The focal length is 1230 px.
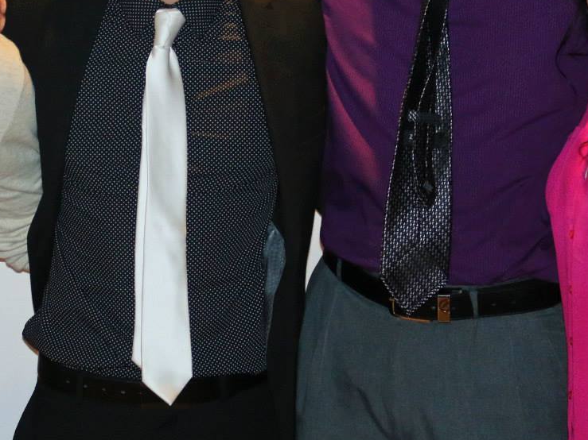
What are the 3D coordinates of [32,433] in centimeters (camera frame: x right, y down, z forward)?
(-51, 41, 236)

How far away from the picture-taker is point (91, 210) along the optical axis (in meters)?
2.33

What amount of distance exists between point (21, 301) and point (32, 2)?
0.94 metres

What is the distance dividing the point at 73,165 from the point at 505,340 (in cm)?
87

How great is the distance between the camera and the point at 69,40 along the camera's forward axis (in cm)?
238

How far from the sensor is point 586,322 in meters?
2.13

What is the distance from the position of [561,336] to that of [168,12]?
0.96 metres

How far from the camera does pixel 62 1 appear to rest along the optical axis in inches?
95.7

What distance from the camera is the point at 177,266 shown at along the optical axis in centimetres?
226

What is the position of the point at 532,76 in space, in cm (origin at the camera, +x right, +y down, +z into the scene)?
(44, -27, 239)

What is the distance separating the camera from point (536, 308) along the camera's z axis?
7.91 feet

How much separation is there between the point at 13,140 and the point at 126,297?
15.4 inches

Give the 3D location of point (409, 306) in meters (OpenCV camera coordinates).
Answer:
(0.21, 0.16, 2.35)

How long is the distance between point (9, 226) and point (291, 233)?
619 millimetres

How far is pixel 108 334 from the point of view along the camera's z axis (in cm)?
230

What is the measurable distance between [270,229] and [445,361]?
41 cm

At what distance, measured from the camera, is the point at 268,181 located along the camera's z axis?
93.8 inches

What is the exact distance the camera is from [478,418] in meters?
2.34
